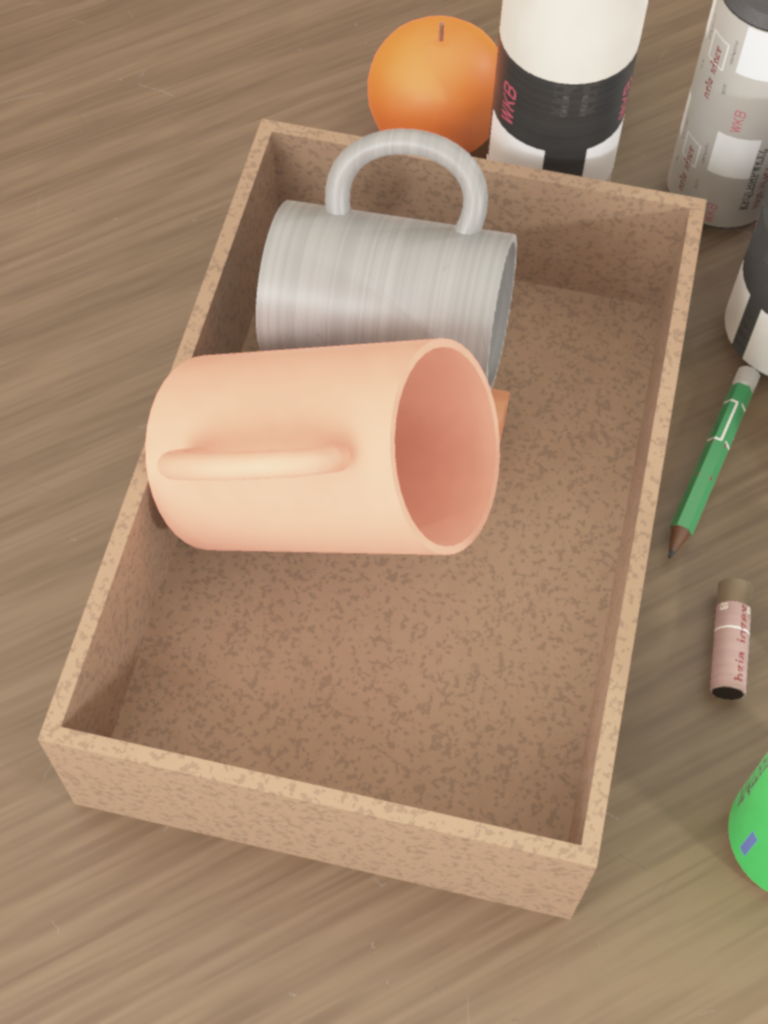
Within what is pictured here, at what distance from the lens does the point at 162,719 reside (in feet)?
1.988

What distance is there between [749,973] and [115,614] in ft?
0.908

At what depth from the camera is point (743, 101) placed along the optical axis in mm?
655

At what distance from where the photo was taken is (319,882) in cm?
57.8

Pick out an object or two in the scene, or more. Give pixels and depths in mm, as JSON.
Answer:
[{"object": "battery", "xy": [731, 639], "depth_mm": 613}, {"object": "pencil", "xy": [712, 457], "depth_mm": 660}]

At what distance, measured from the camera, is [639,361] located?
69.2cm

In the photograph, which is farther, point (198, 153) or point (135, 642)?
point (198, 153)

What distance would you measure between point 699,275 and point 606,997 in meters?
0.345

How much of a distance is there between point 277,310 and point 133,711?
0.568ft

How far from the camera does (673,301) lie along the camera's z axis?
0.625 meters

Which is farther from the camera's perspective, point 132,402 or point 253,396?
point 132,402

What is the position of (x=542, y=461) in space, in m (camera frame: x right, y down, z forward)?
(0.071, -0.023, 0.666)

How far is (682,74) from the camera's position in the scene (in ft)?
2.567

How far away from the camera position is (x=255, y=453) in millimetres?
507

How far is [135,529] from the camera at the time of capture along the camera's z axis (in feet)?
1.880

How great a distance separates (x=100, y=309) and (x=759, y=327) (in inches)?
12.05

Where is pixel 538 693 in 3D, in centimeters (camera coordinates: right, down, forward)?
(6.4, 7.5, 61.3)

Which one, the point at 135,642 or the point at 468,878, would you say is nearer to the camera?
the point at 468,878
